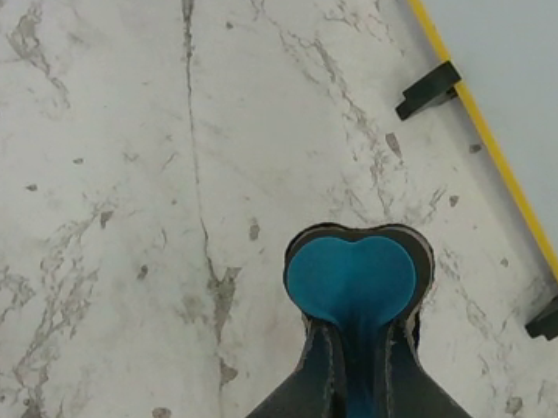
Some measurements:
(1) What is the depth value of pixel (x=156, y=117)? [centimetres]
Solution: 31.6 cm
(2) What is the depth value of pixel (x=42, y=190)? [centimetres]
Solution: 29.1 cm
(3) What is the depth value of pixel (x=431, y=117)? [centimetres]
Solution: 36.4 cm
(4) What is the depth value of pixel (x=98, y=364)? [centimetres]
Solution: 27.3 cm
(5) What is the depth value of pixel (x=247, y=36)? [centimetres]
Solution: 34.6 cm
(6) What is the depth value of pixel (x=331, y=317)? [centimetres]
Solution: 13.3 cm
